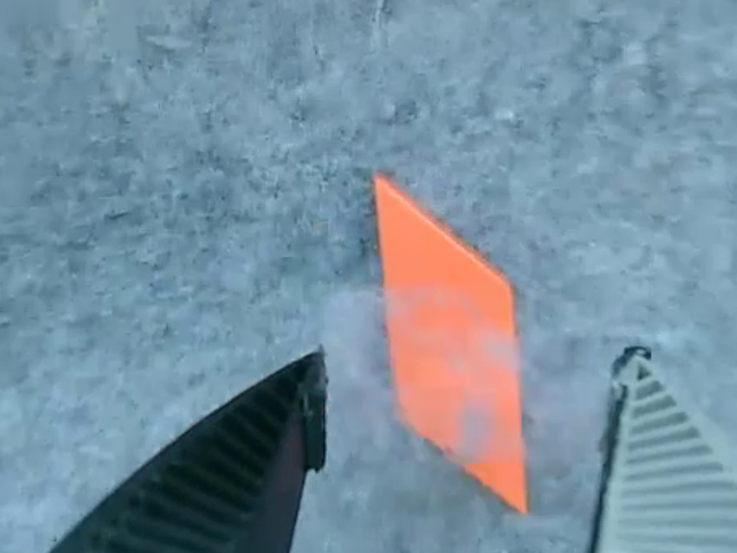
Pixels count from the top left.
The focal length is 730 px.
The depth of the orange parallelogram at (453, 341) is fifteen centimetres.
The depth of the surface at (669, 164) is fourteen centimetres.
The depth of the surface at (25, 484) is seventeen centimetres.
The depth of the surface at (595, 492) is sixteen centimetres.
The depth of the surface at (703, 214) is fourteen centimetres.
